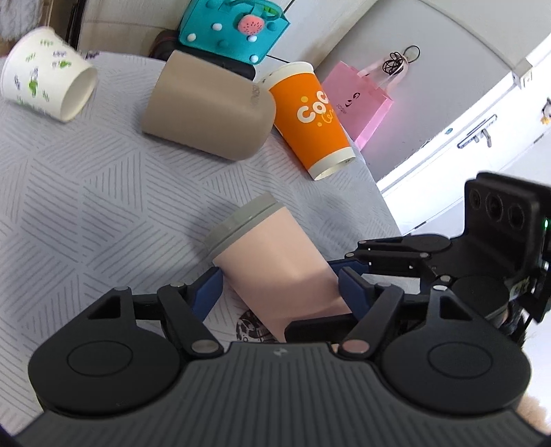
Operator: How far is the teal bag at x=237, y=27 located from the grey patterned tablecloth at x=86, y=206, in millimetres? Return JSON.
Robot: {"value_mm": 707}
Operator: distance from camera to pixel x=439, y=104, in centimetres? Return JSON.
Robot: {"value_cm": 69.9}
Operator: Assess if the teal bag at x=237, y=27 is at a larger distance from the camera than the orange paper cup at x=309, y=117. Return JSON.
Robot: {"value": true}
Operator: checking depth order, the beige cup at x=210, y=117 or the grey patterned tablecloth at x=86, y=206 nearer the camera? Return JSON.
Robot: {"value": "grey patterned tablecloth"}
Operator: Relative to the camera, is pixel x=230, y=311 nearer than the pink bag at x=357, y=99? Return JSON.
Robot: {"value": true}
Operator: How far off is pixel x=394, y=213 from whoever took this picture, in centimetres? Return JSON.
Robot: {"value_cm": 126.5}
